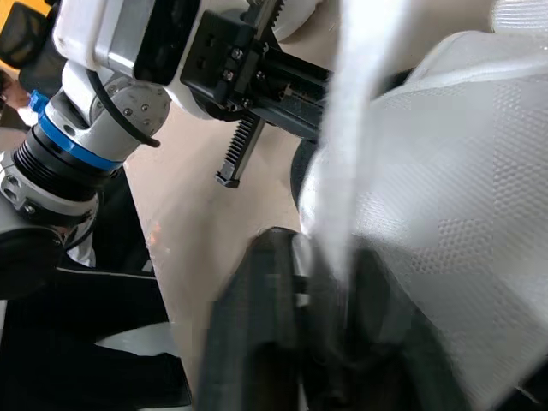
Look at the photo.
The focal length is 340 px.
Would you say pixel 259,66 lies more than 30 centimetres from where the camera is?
no

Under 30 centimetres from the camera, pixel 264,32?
yes

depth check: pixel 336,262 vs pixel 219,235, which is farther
pixel 219,235

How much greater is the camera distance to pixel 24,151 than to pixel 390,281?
about 14.4 centimetres

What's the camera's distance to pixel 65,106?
about 20.8 centimetres

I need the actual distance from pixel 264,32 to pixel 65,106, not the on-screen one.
about 13.9 centimetres

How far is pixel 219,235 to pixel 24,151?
about 13.5 centimetres

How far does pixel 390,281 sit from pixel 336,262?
about 1.2 centimetres

